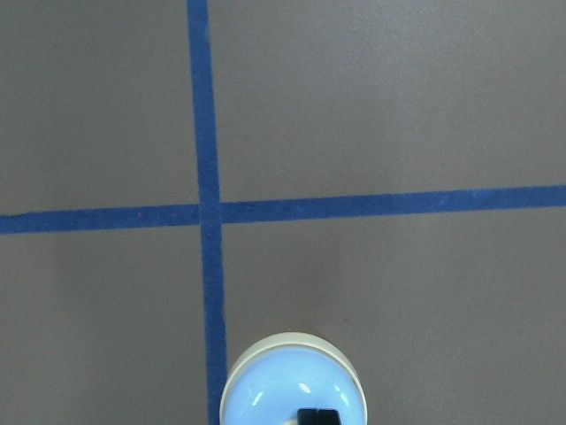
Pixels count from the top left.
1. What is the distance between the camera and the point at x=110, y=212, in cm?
about 19.2 centimetres
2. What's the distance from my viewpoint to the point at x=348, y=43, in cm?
about 19.2 centimetres
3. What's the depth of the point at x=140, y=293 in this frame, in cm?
about 19.2 centimetres
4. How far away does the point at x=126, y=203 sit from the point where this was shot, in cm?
about 19.2 centimetres
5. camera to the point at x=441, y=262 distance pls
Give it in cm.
about 19.0 centimetres
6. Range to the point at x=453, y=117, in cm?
about 19.1 centimetres
